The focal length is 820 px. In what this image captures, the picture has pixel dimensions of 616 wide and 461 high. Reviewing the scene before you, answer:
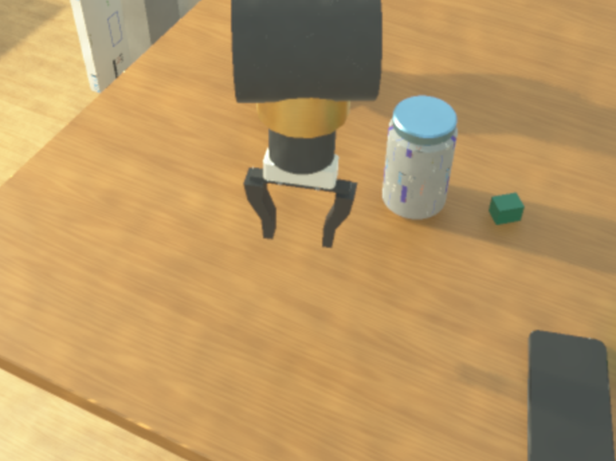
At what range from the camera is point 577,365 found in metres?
0.812

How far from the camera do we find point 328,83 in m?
0.606

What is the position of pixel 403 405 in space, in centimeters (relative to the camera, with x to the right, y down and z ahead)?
(9.1, 16.6, 79.2)

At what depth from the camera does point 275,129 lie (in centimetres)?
65.6

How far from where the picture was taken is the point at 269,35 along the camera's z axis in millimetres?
583

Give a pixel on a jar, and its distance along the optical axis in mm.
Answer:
(419, 157), 869 mm

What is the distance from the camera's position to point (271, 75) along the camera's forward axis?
59.6cm

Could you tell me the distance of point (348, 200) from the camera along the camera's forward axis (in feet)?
2.385

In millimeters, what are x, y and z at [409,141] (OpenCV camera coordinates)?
(108, -95, 862)

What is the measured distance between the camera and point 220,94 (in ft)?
3.602

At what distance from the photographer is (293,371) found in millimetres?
816
